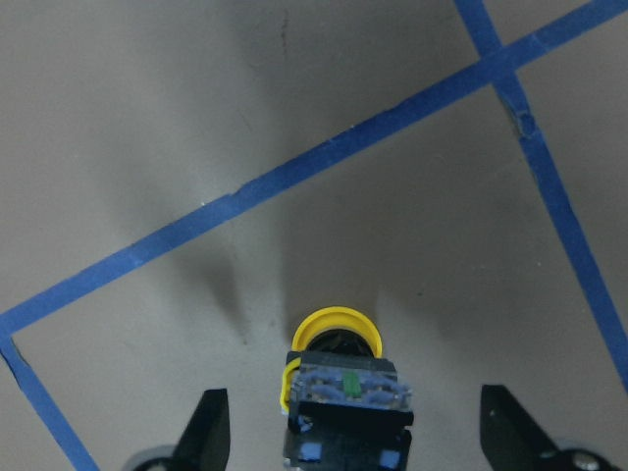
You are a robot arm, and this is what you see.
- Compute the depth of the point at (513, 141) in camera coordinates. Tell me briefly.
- Estimated at 18.8 centimeters.
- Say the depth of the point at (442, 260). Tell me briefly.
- It's 19.5 centimeters away.
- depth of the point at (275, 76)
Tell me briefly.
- It's roughly 18.2 centimeters from the lens.
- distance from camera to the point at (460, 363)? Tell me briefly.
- Roughly 20.3 centimeters from the viewpoint.
